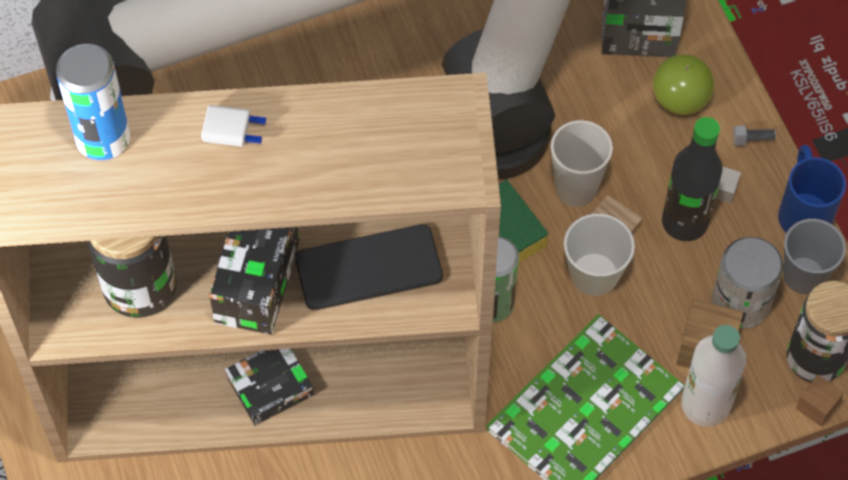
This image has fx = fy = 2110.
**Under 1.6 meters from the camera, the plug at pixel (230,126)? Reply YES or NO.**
NO

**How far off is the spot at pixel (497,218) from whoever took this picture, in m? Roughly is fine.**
2.0 meters

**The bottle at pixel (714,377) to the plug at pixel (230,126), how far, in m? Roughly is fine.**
0.7 meters

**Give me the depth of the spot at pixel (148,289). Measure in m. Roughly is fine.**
2.2 meters

